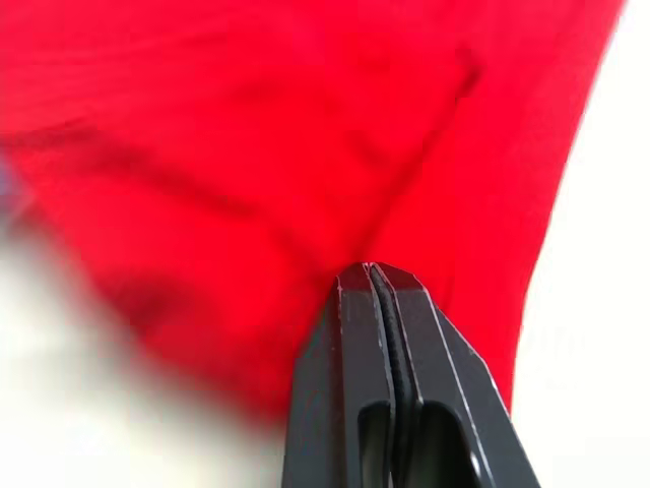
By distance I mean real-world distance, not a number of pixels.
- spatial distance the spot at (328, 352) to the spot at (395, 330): 1 cm.
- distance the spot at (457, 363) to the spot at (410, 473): 2 cm.
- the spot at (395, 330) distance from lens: 7 cm.
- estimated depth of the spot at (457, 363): 6 cm.
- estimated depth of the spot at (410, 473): 6 cm.
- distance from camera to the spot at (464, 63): 15 cm.
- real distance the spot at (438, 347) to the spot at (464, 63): 12 cm.
